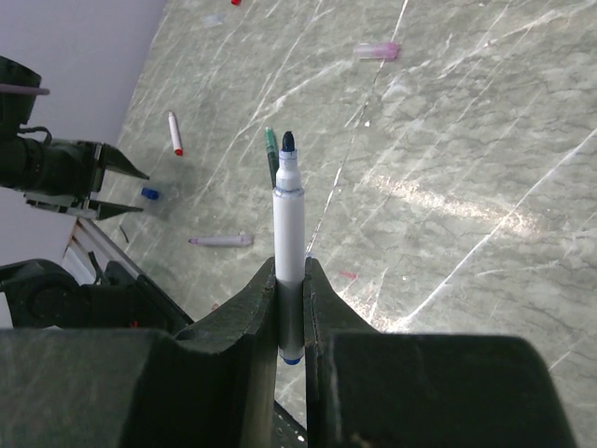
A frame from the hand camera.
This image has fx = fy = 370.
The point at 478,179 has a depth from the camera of 25.0cm.
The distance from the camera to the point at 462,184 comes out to 25.6cm.
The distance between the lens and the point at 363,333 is 3.4cm.
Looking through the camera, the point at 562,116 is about 22.6cm away.
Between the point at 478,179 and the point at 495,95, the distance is 6.1cm.
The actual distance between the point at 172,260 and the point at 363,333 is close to 46.9cm.
